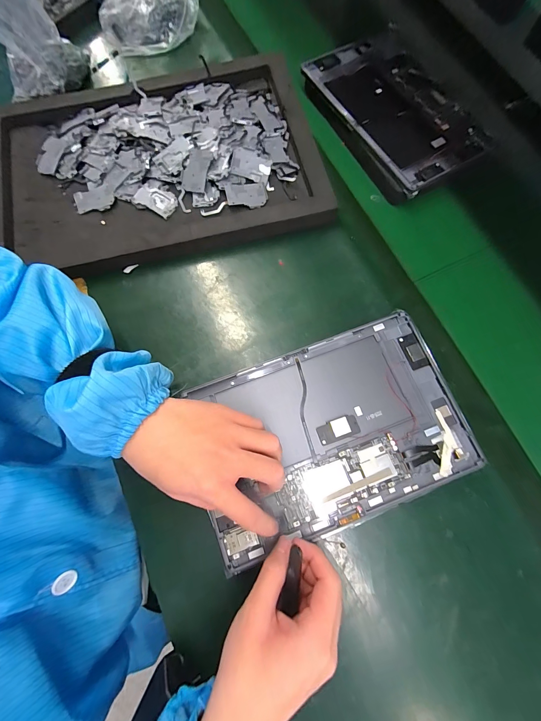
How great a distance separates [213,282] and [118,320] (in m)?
0.120

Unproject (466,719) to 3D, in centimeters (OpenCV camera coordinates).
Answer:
(16.8, 30.8, 25.4)

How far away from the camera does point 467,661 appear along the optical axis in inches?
10.36

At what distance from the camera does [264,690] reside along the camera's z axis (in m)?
0.191

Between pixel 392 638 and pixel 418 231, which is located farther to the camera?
pixel 418 231

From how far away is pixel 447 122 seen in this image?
412 mm

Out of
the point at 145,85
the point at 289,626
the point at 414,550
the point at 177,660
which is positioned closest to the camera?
the point at 289,626

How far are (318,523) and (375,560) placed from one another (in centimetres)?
7.6

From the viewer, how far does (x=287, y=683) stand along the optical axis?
0.627 feet

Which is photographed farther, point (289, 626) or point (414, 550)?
point (414, 550)

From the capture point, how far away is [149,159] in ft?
1.238

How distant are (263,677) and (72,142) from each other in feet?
1.924

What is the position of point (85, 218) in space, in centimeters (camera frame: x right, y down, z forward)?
(-23.2, -17.8, 37.1)

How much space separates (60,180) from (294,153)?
0.999 ft

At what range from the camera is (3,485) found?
22.3 centimetres

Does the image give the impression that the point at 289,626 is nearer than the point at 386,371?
Yes

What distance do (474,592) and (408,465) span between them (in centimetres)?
13.4

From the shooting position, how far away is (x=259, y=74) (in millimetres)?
423

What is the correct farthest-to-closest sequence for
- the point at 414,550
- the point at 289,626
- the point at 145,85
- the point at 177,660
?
the point at 145,85 > the point at 414,550 > the point at 177,660 > the point at 289,626

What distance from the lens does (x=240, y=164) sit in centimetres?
37.5

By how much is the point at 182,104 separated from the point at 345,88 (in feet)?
0.772

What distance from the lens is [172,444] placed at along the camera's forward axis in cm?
21.7

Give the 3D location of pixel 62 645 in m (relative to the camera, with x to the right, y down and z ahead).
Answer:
(-0.184, 0.252, 0.262)
